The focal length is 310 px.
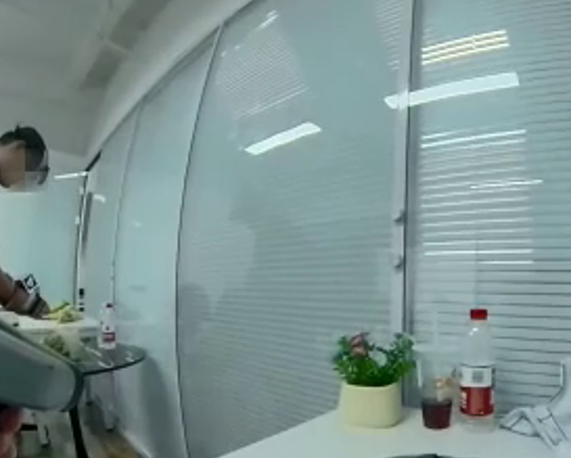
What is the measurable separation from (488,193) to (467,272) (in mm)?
176

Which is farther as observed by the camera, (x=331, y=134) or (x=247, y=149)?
(x=247, y=149)

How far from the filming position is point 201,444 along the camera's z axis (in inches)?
49.45

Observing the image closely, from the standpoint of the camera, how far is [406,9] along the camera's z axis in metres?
0.828

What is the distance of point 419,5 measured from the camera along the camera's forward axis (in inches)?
32.06

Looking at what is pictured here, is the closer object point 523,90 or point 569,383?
point 569,383

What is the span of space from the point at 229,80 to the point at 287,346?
1194 mm

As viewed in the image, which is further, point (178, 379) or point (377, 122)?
point (178, 379)

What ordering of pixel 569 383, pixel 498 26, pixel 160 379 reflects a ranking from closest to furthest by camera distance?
pixel 569 383 < pixel 498 26 < pixel 160 379

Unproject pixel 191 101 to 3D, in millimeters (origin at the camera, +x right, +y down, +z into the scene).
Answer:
(-523, -670, 1797)

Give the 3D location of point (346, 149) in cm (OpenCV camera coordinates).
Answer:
(15.3, -21.8, 86.8)

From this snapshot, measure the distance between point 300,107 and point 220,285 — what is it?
0.669 m

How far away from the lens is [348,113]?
2.933 feet

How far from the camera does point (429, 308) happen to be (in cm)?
60.3

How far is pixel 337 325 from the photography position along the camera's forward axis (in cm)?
77.9

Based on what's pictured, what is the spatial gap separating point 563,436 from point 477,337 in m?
0.219

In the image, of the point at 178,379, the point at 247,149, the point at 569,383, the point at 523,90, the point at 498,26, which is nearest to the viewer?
the point at 569,383

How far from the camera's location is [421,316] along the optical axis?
61.4 centimetres

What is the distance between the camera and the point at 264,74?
4.223 ft

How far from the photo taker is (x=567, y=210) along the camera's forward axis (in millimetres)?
428

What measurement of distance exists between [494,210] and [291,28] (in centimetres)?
110.5

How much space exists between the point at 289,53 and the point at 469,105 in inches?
30.82

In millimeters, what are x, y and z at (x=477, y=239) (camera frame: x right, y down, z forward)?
(377, 9, 554)
